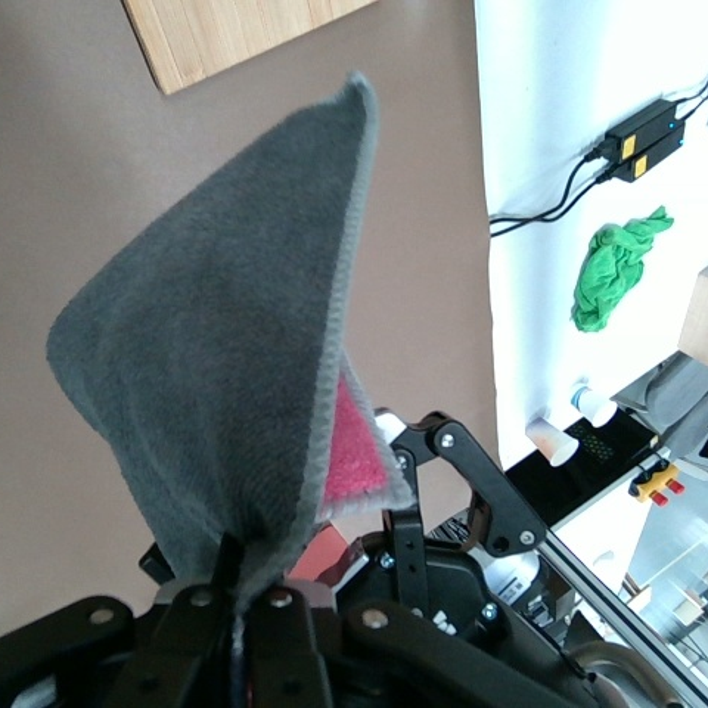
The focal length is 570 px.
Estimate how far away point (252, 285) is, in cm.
14.1
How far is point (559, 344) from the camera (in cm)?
114.4
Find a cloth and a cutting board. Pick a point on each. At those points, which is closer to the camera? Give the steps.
Cloth: pixel (612, 269), depth ≈ 104.6 cm
Cutting board: pixel (192, 37), depth ≈ 49.7 cm
Depths: 49.7 < 104.6
Answer: cutting board
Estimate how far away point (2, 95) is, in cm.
45.8
